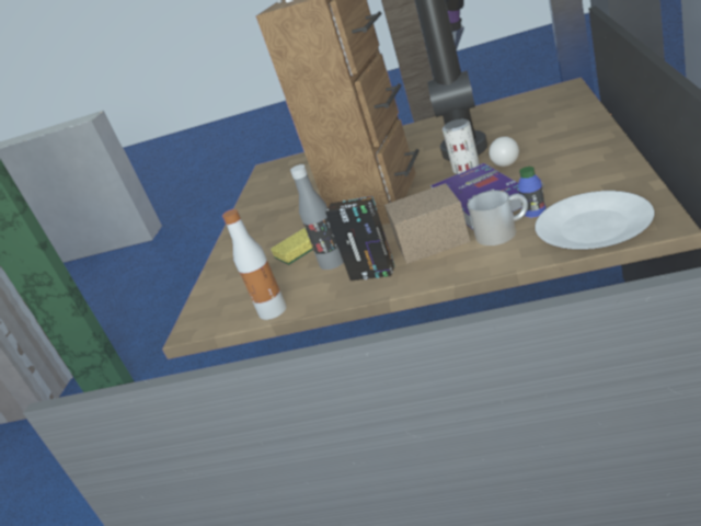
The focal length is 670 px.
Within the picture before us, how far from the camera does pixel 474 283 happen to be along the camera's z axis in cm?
124.9

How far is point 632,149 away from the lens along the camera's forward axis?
1.505m

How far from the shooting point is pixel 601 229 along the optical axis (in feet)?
4.136

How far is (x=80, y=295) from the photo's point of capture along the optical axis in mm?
2502

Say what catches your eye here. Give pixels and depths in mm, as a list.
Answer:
- sponge [292, 248]: 1537 mm
- bottle [531, 192]: 1355 mm
- mug [496, 219]: 1308 mm
- can [460, 145]: 1619 mm

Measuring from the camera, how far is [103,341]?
2577 mm

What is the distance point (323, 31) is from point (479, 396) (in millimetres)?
816

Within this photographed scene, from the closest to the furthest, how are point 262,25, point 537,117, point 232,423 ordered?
1. point 232,423
2. point 262,25
3. point 537,117

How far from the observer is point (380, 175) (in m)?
1.503

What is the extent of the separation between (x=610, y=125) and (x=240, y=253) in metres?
0.973

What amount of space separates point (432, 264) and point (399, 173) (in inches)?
11.69

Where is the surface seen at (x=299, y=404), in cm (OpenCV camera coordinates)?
(-7.1, 19.8, 93.6)

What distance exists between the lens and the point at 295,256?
1.537 meters

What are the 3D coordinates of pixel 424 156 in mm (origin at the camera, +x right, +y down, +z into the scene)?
(203, -293, 1842)

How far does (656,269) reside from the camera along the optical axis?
5.886 feet

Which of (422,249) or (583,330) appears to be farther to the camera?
(422,249)

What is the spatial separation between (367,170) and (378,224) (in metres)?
0.222

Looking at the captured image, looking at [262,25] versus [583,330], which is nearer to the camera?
[583,330]
